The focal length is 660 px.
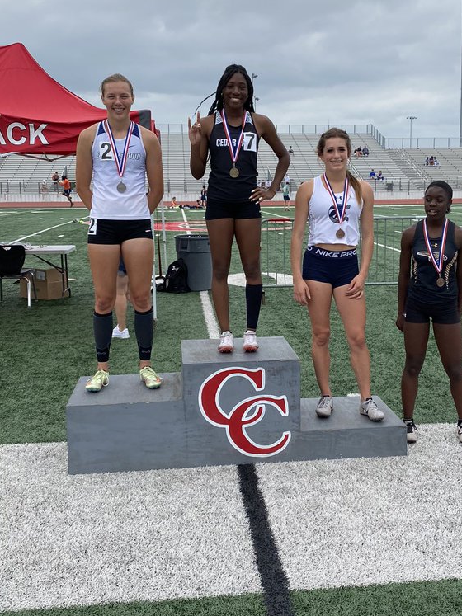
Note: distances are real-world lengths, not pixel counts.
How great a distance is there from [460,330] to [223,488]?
70.2 inches

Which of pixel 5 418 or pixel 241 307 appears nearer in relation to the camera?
pixel 5 418

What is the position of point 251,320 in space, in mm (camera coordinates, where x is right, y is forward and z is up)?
(139, 4432, -81)

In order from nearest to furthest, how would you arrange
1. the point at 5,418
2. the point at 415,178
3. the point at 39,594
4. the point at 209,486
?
the point at 39,594
the point at 209,486
the point at 5,418
the point at 415,178

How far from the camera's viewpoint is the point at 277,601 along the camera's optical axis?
2761 millimetres

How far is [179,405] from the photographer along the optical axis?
13.3 feet

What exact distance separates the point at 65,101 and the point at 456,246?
5.19 m

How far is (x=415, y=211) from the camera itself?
31894 mm

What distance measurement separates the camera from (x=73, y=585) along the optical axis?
2.92 m

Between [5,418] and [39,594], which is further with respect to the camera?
[5,418]

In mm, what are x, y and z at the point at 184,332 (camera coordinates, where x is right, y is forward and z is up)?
(-551, 7877, -291)

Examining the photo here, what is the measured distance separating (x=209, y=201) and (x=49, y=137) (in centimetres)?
354

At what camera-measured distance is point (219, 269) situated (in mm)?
4274

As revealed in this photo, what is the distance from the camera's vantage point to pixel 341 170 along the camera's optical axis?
3.94 m

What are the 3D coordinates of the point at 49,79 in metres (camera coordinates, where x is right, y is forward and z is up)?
(-2.12, 7.75, 2.69)

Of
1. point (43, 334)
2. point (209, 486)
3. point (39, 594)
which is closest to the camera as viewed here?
point (39, 594)

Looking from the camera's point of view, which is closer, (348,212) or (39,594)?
(39,594)

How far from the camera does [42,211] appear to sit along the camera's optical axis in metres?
34.9

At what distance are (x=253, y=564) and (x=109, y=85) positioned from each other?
290 centimetres

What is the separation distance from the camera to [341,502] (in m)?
3.59

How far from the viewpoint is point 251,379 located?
401cm

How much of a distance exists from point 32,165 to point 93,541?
2404 inches

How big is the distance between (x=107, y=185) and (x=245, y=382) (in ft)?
4.86
